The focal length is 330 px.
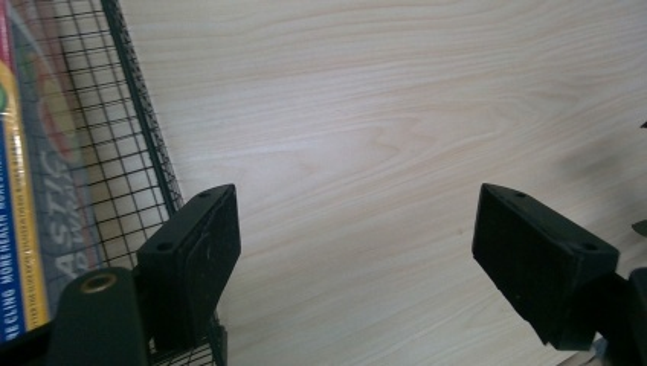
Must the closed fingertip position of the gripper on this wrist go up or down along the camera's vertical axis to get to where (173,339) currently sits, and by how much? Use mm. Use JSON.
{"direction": "down", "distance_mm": 25}

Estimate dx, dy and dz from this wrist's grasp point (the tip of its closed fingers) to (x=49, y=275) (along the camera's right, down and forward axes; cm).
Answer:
(-11.1, 2.7, 0.8)

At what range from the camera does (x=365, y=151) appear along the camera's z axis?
0.282 m

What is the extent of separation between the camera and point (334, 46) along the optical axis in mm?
286

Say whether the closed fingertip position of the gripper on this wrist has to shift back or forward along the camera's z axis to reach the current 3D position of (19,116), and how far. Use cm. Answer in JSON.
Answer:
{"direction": "forward", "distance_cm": 2.5}

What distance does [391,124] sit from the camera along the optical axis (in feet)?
0.962

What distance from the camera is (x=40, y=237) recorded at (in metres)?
0.124

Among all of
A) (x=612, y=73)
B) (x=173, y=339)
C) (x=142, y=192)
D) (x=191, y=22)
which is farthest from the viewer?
(x=612, y=73)

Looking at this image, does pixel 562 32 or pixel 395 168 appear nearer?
pixel 395 168

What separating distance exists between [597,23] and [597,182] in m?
0.195

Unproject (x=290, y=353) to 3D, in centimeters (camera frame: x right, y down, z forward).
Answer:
(-2.4, 12.6, 24.4)

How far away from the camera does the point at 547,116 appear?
1.151 feet

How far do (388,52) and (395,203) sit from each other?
0.138 m

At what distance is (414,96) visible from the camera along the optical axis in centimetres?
30.4

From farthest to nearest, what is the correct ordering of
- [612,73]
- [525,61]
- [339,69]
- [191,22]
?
[612,73], [525,61], [339,69], [191,22]

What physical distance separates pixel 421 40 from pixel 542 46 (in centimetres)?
15.6

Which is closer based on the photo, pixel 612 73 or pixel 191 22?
pixel 191 22

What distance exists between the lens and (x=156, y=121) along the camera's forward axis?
0.238 metres

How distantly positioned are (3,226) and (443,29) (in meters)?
0.352

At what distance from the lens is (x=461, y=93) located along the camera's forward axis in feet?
1.052

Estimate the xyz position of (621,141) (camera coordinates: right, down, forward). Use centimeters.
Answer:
(34.6, -4.9, 38.1)

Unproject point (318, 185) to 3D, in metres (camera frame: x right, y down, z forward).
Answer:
(-0.005, 0.002, 0.267)

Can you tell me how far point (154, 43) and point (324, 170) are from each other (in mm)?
158

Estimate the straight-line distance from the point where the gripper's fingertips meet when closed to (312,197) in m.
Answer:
0.151

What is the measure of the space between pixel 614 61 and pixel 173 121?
493 millimetres

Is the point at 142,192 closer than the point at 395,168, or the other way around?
the point at 142,192

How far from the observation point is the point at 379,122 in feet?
0.951
